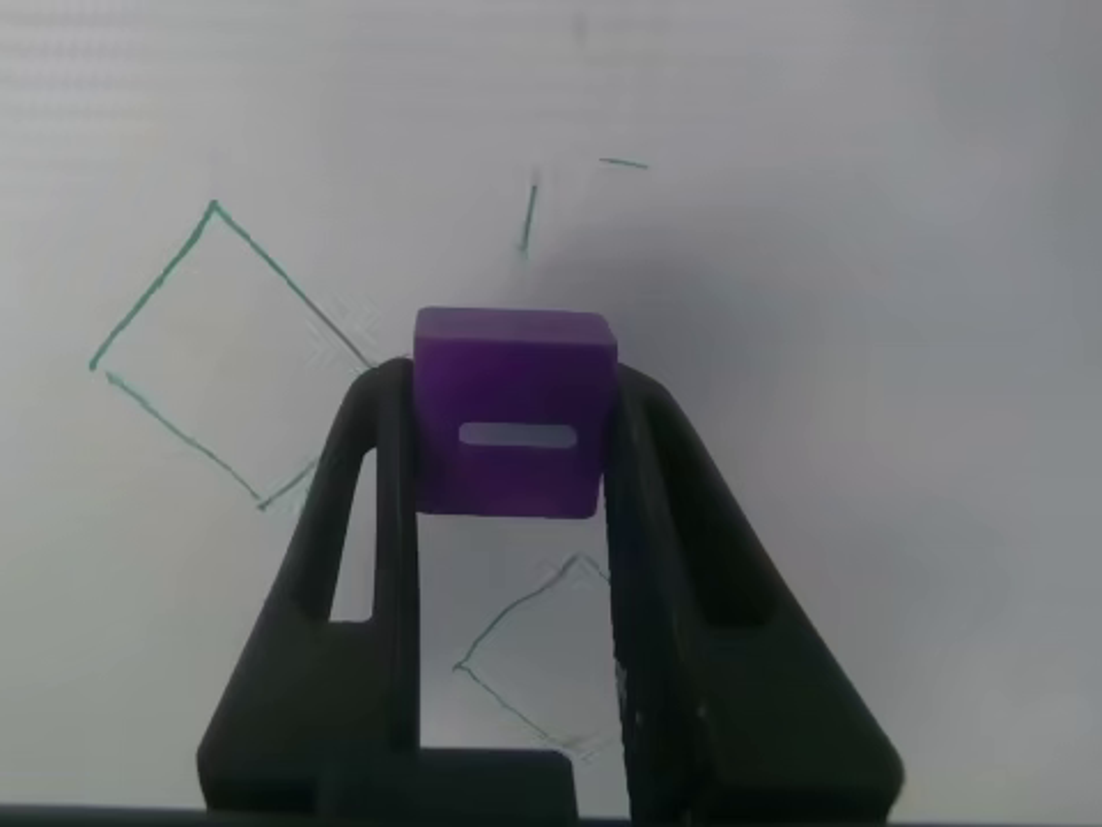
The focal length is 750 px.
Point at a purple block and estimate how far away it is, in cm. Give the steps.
Location: (510, 366)
Edges: (510, 516), (516, 312)
Size in pixels = √((516 − 510)² + (516 − 312)²) = 204 px
True size ≈ 3.2 cm
Distance = focal length × true size ÷ size in pixels = 750 × 3.2 ÷ 204 = 11.8 cm
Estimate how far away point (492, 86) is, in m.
0.130
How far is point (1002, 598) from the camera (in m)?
0.184
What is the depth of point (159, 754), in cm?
21.2
